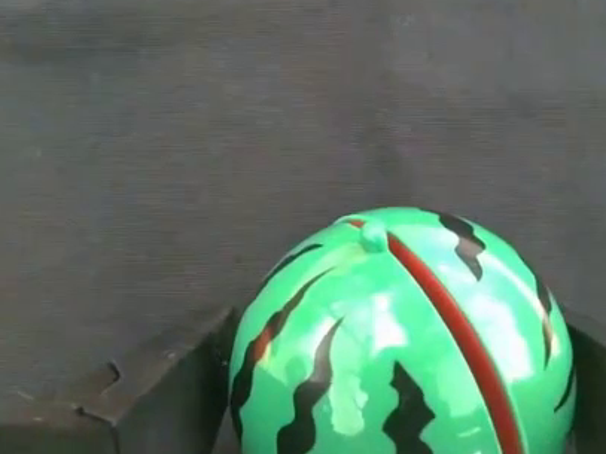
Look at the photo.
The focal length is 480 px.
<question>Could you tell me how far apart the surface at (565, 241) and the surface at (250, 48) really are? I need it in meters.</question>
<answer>0.096</answer>
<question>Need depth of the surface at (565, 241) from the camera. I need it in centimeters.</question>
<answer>11.9</answer>
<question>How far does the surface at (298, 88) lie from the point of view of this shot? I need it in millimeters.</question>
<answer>127</answer>
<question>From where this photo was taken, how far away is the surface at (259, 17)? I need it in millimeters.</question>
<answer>130</answer>
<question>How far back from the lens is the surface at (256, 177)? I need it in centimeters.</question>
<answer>12.4</answer>
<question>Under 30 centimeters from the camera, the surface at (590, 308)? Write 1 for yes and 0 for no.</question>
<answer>1</answer>
